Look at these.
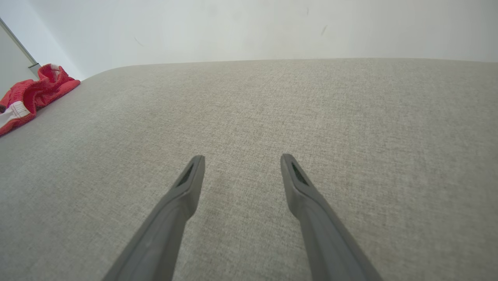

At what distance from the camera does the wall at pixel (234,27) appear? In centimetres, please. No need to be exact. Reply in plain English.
Its depth is about 44 cm.
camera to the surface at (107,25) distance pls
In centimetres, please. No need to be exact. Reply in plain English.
Close to 60 cm.
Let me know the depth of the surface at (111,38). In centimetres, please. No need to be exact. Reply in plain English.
It's roughly 63 cm from the lens.
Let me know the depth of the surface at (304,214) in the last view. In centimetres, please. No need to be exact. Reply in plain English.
Around 8 cm.
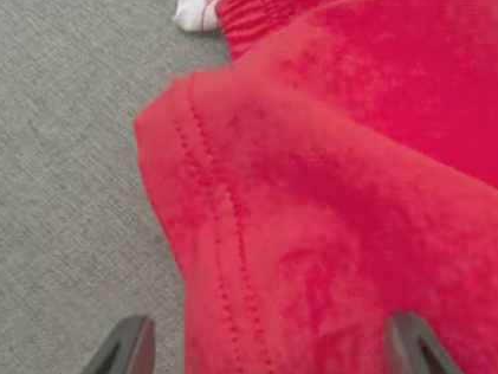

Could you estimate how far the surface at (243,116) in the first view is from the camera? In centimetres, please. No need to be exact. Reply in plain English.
Somewhere near 17 cm.
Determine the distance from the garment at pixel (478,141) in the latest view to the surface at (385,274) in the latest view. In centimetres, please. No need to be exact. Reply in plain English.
4 cm
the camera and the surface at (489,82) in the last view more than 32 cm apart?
Nope.
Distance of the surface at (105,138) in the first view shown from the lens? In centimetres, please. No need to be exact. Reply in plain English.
I'd estimate 19 cm.
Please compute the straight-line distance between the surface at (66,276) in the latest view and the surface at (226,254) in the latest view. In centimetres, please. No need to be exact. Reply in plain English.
Best guess: 6 cm.
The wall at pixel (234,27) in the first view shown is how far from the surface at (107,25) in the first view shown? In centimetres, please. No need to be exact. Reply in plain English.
My estimate is 48 cm.
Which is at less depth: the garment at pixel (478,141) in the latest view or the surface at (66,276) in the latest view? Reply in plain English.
The garment at pixel (478,141) in the latest view, I think.
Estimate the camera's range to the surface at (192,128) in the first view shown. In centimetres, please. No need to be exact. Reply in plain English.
17 cm, roughly.
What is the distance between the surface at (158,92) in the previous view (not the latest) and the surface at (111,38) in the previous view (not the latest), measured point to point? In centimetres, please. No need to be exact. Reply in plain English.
Best guess: 62 cm.
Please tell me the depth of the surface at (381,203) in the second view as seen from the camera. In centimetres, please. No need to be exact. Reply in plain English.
I'd estimate 12 cm.
